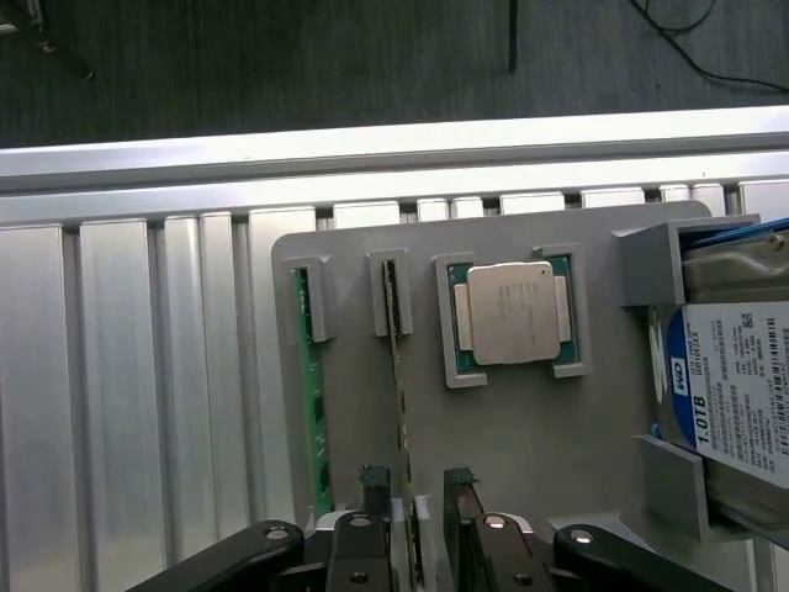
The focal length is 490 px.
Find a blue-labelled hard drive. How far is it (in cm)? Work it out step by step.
Location: (734, 389)
Edges: (719, 232), (719, 505)
Span in the image = 505 - 232 = 273 px
Actual span ~ 10.2 cm
Depth = focal length * actual span / span in the image = 490 * 10.2 / 273 = 18.3 cm
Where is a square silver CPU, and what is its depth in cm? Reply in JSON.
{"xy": [512, 315], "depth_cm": 20.9}
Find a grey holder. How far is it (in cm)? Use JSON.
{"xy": [518, 458], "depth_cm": 22.0}
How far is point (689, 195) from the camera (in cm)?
23.6
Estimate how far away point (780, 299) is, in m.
0.146
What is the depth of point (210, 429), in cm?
22.5
